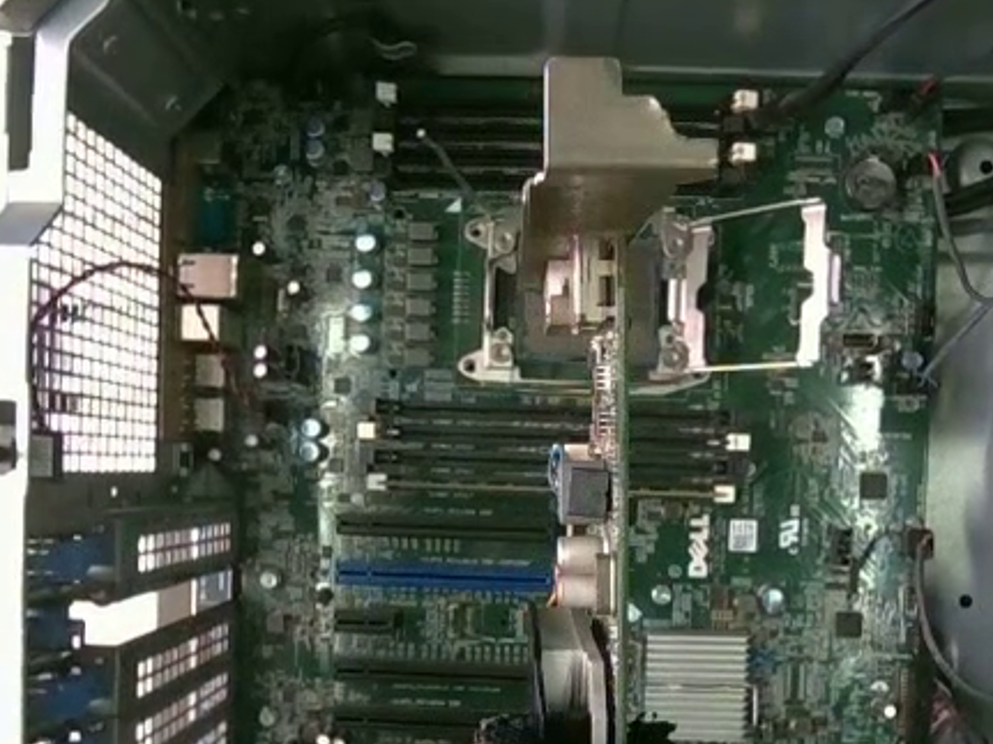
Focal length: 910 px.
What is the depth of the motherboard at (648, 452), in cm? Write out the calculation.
Physical span ~ 29.4 cm
Endpoints: (216, 460), (924, 448)
Span in the image = sqrt((924 - 216)**2 + (460 - 448)**2) = 708 px
Depth = focal length * physical span / span in the image = 910 * 29.4 / 708 = 37.8 cm
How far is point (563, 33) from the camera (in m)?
0.34
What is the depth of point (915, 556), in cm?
37.1
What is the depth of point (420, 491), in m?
0.38
